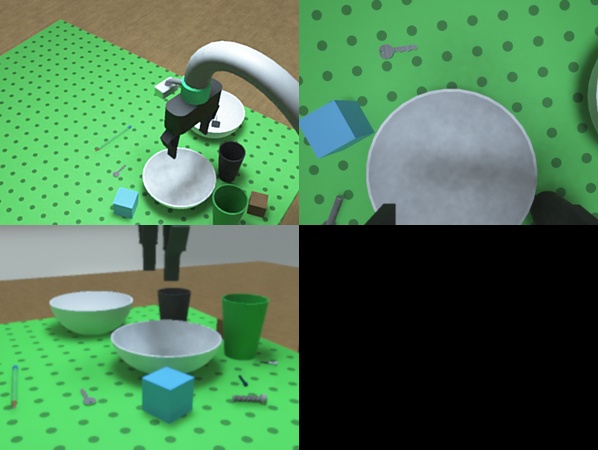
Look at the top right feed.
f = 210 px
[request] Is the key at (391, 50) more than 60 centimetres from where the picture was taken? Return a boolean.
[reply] false
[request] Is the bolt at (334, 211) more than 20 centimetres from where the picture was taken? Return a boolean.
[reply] true
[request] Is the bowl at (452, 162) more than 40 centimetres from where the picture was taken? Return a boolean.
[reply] false
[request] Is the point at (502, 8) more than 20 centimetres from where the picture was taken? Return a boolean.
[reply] true
